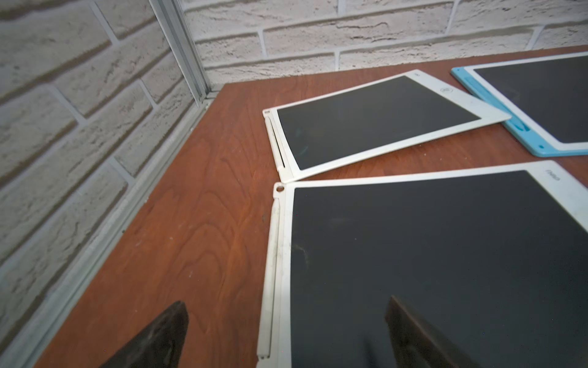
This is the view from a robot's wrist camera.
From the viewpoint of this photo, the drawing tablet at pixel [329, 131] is 10 in away.
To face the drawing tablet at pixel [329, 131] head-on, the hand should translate 2 in to the right and 1 in up.
